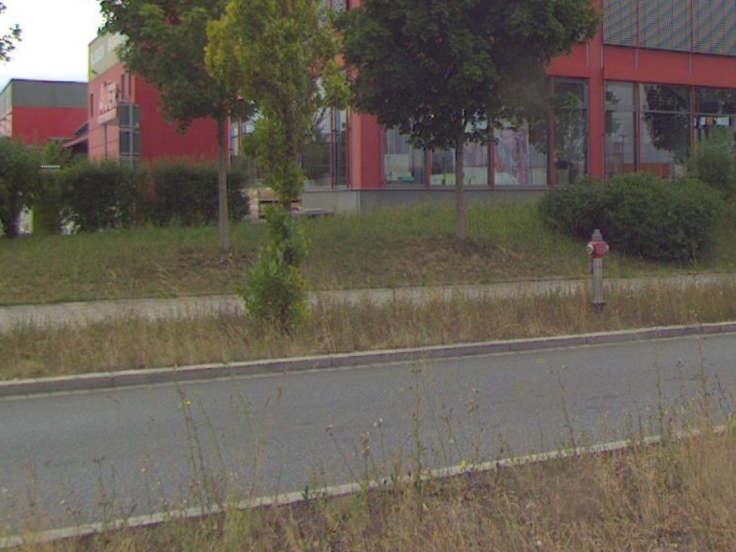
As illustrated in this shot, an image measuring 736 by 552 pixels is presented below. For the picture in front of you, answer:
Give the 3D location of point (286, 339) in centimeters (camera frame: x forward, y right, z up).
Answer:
(957, -80, -59)

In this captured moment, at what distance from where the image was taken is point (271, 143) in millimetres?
10334

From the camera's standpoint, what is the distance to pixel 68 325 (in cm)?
1056

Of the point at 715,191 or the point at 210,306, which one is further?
the point at 715,191

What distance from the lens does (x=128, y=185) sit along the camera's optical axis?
22.0 meters

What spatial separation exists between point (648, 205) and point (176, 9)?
10887 mm

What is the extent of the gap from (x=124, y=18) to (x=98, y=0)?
548 mm

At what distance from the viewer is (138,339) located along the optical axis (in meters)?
9.21

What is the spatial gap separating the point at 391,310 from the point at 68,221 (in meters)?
13.1

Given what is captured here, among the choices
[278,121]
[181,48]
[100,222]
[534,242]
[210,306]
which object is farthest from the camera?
[100,222]

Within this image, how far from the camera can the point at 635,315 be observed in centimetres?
1185

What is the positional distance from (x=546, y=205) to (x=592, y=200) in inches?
46.9

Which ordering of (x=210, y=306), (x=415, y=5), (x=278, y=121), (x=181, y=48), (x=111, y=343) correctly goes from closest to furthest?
(x=111, y=343)
(x=278, y=121)
(x=210, y=306)
(x=181, y=48)
(x=415, y=5)

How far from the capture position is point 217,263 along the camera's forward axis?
54.2ft

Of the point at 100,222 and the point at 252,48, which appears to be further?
the point at 100,222

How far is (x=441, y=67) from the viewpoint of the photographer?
19.0m

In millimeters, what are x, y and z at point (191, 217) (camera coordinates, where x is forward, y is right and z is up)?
(22048, -4042, 1305)

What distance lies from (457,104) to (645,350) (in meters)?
11.1

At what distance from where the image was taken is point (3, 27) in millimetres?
15505

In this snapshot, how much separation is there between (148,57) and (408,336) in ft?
26.1

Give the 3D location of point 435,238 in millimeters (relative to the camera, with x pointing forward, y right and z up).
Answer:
(19526, 1430, 748)

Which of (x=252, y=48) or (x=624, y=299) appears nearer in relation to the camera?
(x=252, y=48)

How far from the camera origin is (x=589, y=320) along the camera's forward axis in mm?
11300
